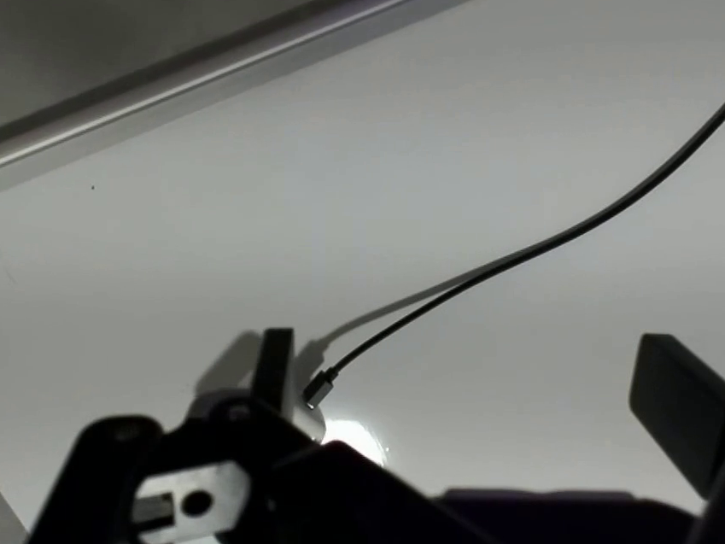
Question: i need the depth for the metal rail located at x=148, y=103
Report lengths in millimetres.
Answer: ~275 mm.

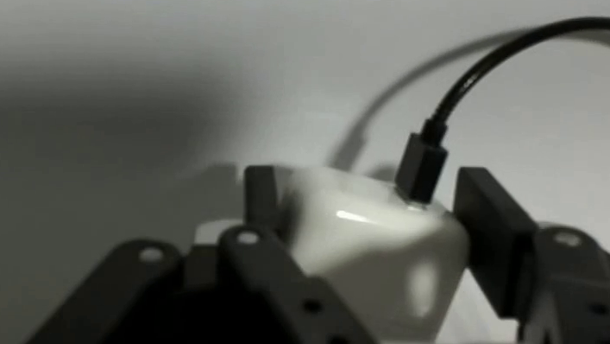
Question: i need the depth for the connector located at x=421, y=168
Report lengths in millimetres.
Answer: ~163 mm.

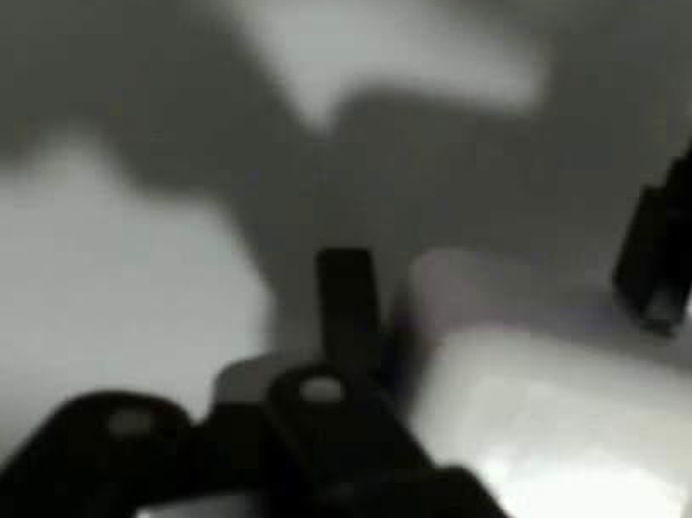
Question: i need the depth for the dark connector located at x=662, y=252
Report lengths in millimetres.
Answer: ~159 mm.

